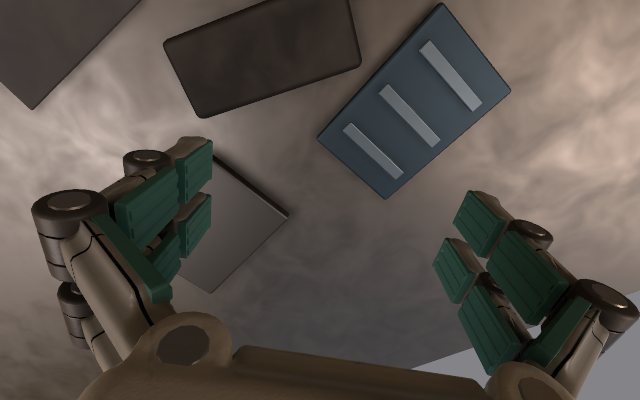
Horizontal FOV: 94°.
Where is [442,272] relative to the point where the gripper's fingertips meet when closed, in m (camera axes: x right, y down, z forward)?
(0.055, 0.032, 0.001)

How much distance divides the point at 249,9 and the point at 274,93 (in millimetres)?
65

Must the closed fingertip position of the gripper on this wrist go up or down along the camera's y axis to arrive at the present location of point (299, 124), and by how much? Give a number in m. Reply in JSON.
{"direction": "up", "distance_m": 0.078}

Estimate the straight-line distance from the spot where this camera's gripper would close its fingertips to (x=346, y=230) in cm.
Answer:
20.0

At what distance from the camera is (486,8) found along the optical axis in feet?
0.788

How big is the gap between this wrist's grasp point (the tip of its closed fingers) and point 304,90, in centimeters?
16.5

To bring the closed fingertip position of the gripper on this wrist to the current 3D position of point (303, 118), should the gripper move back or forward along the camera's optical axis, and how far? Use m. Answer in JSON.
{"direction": "forward", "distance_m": 0.138}

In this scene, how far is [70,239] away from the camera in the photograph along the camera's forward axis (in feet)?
0.231

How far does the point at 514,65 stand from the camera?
0.849ft

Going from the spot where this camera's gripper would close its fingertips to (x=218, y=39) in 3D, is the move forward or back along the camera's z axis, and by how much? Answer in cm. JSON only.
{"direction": "forward", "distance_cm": 9.7}

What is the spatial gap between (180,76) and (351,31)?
15.2cm

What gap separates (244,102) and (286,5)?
8.5 cm

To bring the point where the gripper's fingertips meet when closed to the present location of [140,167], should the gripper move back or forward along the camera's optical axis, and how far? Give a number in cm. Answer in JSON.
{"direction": "back", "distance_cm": 5.0}

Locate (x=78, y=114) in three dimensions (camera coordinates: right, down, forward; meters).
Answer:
(-0.237, -0.084, 0.292)

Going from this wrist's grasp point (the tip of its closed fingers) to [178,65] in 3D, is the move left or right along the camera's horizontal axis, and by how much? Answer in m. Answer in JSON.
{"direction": "left", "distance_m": 0.128}

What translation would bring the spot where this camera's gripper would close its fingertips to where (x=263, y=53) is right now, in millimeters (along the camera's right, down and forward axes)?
(-54, -127, 100)

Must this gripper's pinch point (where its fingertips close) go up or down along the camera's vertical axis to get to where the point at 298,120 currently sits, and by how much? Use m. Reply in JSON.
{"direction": "up", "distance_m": 0.081}

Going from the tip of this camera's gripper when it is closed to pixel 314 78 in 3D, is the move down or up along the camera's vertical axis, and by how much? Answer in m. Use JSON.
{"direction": "up", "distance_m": 0.110}

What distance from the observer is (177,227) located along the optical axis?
124 millimetres

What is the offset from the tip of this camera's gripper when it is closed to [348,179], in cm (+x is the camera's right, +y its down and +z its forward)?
(2.4, -2.6, 16.6)
